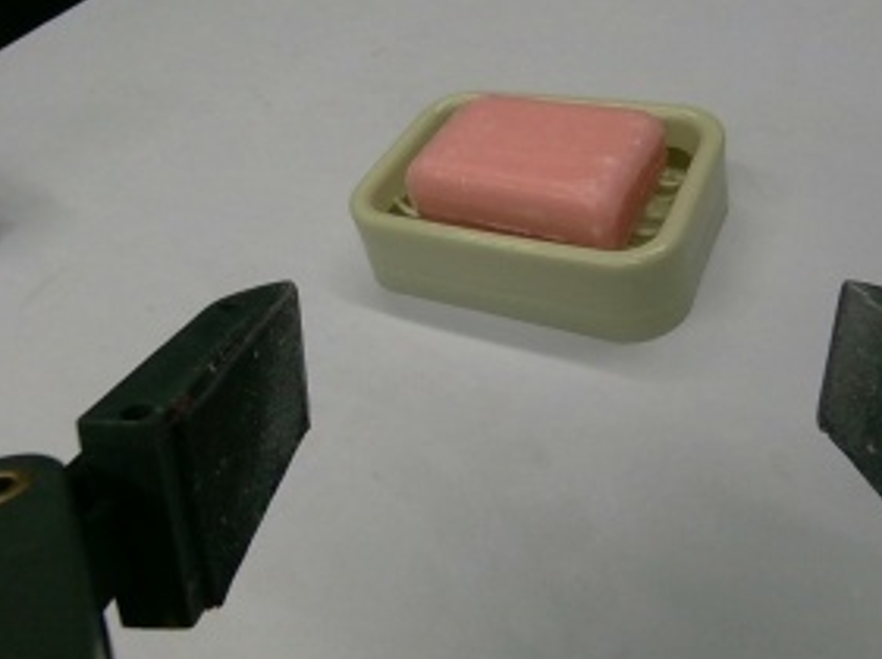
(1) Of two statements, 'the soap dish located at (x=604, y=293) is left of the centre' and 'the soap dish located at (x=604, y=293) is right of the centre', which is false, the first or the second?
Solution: The first.
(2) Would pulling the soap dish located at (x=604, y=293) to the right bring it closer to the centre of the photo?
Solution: No.
